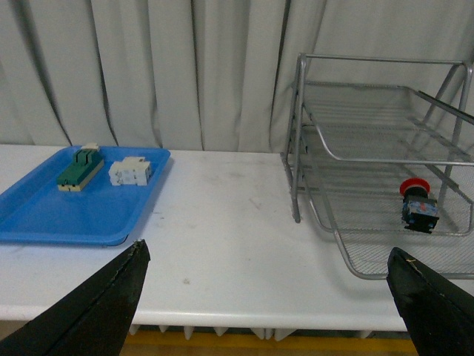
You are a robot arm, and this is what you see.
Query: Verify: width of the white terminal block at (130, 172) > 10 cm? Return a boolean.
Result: false
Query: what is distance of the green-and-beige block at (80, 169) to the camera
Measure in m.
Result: 0.640 m from the camera.
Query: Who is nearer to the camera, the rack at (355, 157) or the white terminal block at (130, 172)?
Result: That would be the rack.
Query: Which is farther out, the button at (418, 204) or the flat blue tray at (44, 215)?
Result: The flat blue tray, I'd say.
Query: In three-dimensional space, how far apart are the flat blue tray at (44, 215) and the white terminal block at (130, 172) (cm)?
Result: Somewhere around 17.4 cm.
